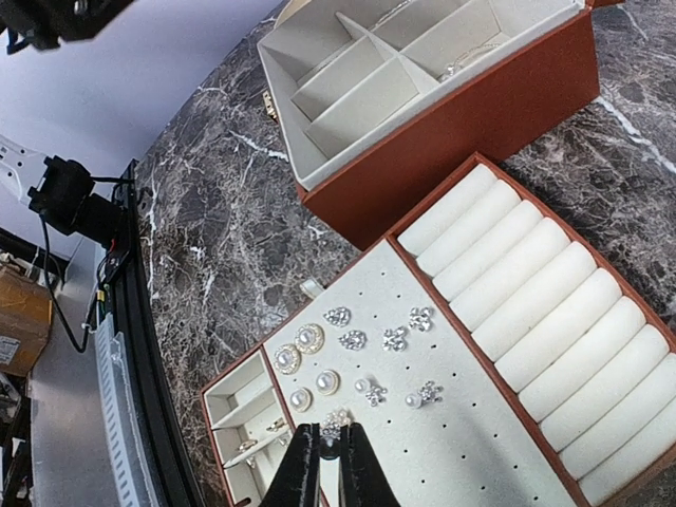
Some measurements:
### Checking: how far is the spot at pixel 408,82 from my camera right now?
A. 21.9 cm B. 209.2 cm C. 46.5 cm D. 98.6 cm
A.

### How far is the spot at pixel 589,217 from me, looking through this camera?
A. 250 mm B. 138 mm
B.

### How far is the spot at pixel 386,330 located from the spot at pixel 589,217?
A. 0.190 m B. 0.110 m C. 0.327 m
B.

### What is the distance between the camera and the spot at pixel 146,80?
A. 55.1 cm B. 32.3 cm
A.

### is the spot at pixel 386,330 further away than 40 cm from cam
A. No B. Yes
A.

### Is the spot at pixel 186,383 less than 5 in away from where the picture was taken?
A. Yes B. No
B.

